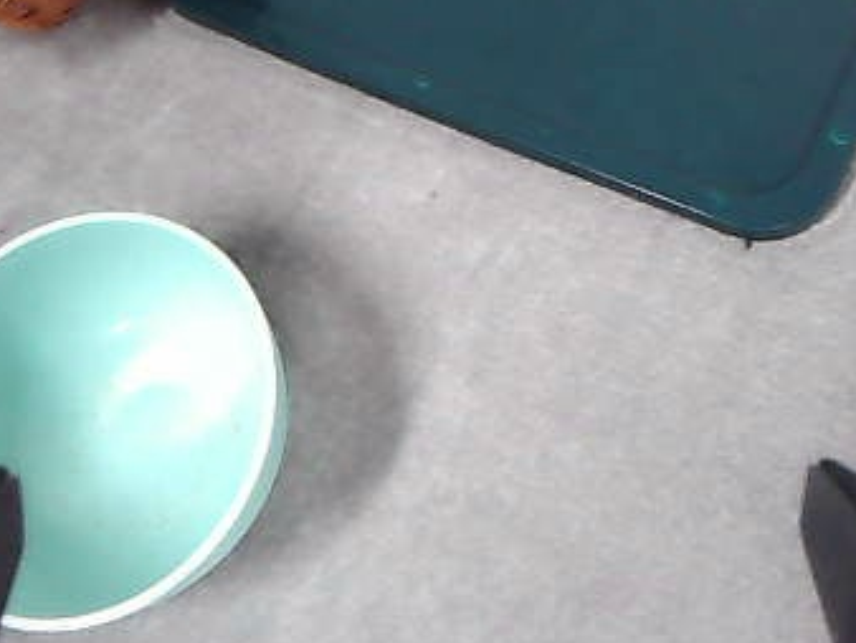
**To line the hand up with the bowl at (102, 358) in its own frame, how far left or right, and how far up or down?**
It's 10.7 centimetres to the left and 11.2 centimetres down in the gripper's frame.

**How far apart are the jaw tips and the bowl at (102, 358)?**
The bowl at (102, 358) is 29.1 centimetres away.

